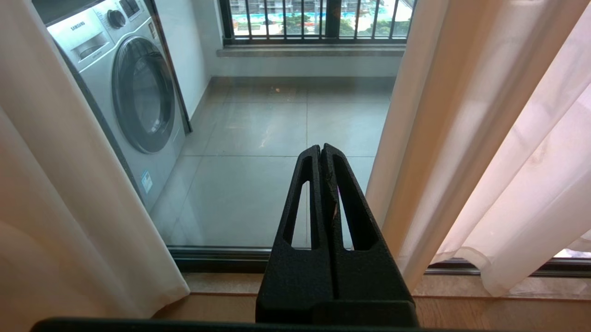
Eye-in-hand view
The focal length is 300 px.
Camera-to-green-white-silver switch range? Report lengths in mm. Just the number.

Not in view.

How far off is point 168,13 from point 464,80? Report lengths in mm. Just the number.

1412

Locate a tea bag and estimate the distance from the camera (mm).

Not in view.

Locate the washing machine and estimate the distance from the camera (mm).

133,92, 1114 mm

